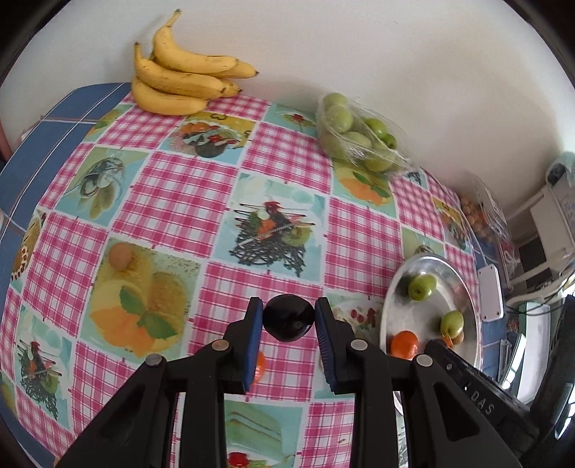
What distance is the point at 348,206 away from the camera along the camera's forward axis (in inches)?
11.53

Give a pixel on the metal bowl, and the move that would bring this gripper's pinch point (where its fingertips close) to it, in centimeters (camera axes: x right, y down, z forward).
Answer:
[395, 284], offset (12.2, 0.7, 9.5)

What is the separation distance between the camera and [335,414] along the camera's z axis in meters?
0.179

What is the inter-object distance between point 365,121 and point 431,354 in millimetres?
346

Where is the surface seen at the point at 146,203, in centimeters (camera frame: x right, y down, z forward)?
(-16.2, -5.1, 21.4)

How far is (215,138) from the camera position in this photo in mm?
277

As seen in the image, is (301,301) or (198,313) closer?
(301,301)

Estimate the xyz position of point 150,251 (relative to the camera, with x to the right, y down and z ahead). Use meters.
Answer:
(-0.139, 0.004, 0.195)

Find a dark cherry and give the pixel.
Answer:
[288, 322]

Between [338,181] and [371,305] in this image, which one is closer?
[371,305]

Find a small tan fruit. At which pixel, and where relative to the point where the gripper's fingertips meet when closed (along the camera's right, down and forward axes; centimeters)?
(120, 255), offset (-15.9, -2.7, 3.8)

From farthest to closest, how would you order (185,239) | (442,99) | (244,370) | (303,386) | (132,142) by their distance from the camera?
(442,99), (132,142), (185,239), (303,386), (244,370)

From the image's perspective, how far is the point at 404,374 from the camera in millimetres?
61

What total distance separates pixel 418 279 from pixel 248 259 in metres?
0.212

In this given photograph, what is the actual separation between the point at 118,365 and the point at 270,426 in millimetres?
156

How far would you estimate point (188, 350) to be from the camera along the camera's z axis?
0.172 meters

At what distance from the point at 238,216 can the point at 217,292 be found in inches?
3.44

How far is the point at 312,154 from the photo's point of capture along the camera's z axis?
1.056ft

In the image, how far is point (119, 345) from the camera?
0.489 feet

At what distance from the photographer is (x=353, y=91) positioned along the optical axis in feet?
1.068
